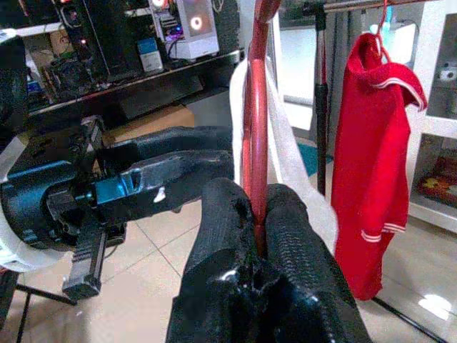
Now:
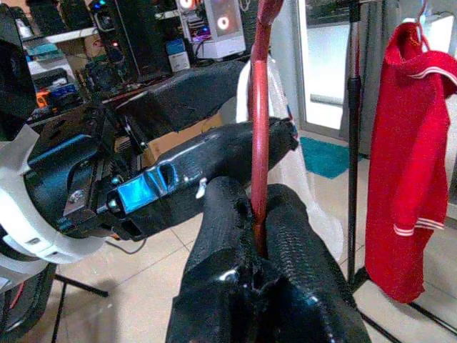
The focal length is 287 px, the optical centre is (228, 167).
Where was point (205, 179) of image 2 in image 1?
moved
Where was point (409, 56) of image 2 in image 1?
[370, 66]
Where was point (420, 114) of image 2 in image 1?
[381, 123]
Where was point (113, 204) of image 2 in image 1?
moved
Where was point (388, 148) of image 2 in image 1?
[354, 153]
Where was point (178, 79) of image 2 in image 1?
moved
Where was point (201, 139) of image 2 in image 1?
moved
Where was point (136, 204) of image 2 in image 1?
moved
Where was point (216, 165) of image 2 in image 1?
moved
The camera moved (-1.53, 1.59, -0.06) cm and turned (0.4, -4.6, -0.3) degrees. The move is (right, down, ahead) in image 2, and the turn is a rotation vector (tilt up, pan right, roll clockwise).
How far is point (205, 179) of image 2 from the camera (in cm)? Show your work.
Match in image 1: it moved, so can't triangulate
Estimated depth ~ 9.7 cm
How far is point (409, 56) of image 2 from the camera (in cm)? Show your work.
Match in image 1: (370, 66)
Lens distortion: small
Without the rotation = (370, 66) rotated by (-0.4, 4.6, 0.3) degrees = (400, 65)
Shift in x = 400 - 409 = -9 px, too small to triangulate
Estimated depth ~ 55.3 cm
